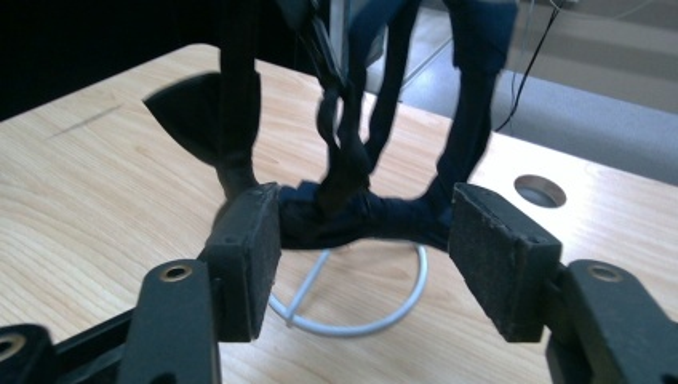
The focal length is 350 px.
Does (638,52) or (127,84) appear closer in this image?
(127,84)

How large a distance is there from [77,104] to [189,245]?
0.937 feet

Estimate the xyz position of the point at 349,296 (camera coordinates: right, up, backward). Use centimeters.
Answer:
(0.8, -7.6, -25.1)

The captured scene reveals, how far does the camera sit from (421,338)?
0.230m

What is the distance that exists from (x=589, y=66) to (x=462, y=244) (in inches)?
56.47

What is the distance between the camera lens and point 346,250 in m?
0.280

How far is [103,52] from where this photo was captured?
105.1 centimetres

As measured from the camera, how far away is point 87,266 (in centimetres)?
26.0

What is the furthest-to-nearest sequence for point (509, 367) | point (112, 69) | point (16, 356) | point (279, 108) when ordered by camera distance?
1. point (112, 69)
2. point (279, 108)
3. point (509, 367)
4. point (16, 356)

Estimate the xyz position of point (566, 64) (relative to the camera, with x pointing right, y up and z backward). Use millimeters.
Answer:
(796, 442, -1202)

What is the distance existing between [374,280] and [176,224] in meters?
0.171

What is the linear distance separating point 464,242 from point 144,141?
37.7cm

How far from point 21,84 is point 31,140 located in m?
0.778

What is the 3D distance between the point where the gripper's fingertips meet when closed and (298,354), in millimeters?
148

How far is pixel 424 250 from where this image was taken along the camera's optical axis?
0.279 meters

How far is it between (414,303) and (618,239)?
0.661 feet

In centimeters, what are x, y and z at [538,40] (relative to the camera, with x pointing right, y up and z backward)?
(69.1, 52.2, -119.4)

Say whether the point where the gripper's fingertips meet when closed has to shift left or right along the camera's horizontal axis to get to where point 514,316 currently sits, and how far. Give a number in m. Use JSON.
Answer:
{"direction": "right", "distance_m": 0.029}

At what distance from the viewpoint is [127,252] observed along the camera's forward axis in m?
0.271

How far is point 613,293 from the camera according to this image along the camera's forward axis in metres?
0.060

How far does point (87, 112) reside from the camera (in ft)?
1.341

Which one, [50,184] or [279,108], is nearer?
[50,184]

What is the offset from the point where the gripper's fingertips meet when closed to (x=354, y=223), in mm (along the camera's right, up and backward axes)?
(-2, -7, -39)

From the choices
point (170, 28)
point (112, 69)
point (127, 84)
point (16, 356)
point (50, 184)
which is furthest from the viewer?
point (170, 28)

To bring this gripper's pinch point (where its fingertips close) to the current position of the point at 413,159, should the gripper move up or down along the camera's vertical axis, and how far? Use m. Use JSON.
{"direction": "up", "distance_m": 0.041}

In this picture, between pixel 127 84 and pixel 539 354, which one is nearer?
pixel 539 354

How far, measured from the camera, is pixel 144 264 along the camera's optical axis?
263mm
